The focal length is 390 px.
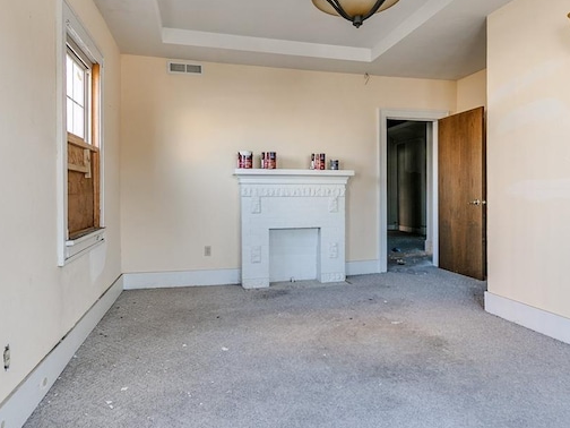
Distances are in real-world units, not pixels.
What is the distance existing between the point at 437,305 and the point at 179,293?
2.52m

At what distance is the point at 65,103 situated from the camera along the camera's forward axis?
2.33m

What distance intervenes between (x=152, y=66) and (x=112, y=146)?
1064mm

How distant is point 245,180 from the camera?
4.24 m

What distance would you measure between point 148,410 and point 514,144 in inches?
119

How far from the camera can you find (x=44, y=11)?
2059mm

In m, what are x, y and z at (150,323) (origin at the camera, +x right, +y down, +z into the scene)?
(-1.05, 0.85, 3.17)

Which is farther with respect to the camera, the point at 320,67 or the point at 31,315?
the point at 320,67

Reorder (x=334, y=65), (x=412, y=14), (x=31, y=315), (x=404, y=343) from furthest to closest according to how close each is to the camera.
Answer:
(x=334, y=65), (x=412, y=14), (x=404, y=343), (x=31, y=315)

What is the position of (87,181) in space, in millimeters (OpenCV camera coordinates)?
(-1559, -263, 3168)

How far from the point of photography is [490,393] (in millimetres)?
1941

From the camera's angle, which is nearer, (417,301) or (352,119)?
(417,301)

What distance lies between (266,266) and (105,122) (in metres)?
2.13

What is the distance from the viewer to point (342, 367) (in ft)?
7.55

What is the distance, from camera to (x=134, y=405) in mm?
1976

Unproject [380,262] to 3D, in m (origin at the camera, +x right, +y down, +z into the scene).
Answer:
(1.23, 0.61, 4.91)

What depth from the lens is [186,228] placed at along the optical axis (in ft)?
14.4

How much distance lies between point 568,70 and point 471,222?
2157 millimetres

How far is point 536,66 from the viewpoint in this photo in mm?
2671

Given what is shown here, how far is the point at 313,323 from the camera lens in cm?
309

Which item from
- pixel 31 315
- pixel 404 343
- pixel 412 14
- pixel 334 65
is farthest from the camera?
pixel 334 65

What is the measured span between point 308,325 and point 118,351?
1322 mm

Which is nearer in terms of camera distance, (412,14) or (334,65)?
(412,14)
